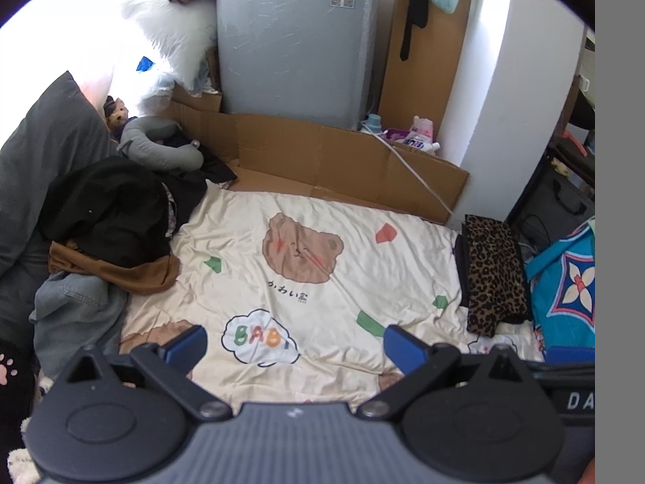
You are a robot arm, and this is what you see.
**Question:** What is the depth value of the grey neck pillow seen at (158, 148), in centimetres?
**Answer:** 65.7 centimeters.

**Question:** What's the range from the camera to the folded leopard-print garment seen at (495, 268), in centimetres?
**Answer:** 57.6 centimeters.

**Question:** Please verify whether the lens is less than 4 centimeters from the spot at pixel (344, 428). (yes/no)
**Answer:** No.

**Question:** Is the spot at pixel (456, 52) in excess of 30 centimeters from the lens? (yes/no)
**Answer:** Yes.

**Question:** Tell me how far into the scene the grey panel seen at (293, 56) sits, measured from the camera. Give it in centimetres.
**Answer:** 60.6 centimeters.

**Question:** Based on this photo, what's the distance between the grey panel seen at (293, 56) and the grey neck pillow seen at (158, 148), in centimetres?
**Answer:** 46.0 centimeters.

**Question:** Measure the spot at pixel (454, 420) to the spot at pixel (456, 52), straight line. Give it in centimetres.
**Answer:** 103.0 centimeters.

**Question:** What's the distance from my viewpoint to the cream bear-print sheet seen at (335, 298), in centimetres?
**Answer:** 60.0 centimeters.

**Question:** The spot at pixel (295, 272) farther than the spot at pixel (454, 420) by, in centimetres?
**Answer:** 59.9 centimeters.

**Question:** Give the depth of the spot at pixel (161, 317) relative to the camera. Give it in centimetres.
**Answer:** 54.3 centimeters.

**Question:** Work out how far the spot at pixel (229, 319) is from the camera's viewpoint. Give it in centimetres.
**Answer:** 55.4 centimeters.

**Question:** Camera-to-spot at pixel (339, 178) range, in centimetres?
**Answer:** 81.0 centimeters.

